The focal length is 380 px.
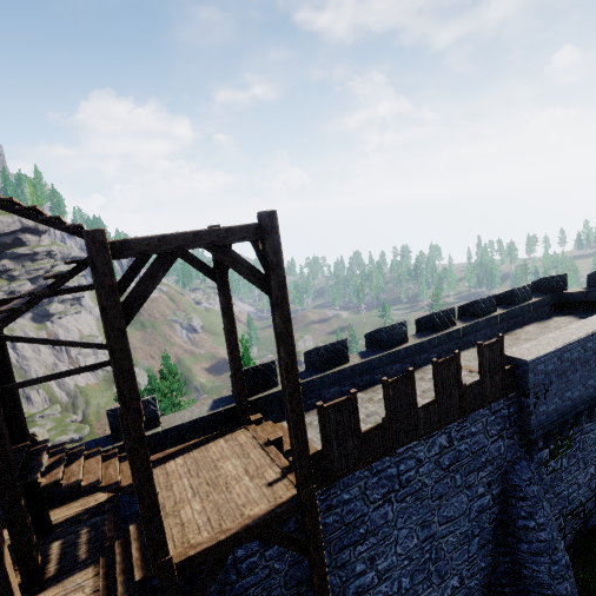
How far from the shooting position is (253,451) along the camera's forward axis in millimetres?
10174

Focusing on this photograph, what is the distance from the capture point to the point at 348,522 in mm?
10303

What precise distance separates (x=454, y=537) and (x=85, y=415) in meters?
77.3

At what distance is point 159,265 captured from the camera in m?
6.36

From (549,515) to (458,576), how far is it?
3.81 metres

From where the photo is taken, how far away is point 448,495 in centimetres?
1209

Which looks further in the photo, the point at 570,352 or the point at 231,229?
the point at 570,352

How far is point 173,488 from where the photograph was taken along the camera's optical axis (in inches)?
360

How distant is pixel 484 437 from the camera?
41.6 ft

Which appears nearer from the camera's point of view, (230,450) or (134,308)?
(134,308)

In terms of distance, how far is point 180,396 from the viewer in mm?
49151

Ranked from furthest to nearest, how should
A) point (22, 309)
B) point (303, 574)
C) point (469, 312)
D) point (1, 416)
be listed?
point (469, 312), point (303, 574), point (1, 416), point (22, 309)

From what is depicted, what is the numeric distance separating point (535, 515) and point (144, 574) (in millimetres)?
12548

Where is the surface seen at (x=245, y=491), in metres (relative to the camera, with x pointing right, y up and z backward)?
(-1.18, -4.35, -8.66)

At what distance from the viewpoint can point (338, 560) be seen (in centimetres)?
1028

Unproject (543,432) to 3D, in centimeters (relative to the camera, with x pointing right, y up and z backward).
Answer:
(867, -475, -1348)

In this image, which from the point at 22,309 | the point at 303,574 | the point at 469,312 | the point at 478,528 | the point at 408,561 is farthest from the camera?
the point at 469,312

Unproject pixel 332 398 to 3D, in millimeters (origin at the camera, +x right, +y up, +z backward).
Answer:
(1267, -3682, -13976)

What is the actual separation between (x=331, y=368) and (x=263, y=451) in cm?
480

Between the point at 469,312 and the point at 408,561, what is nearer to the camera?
the point at 408,561

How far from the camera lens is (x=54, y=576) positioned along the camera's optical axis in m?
7.93

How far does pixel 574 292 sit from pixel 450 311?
870 cm

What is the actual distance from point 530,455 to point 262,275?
12685 mm
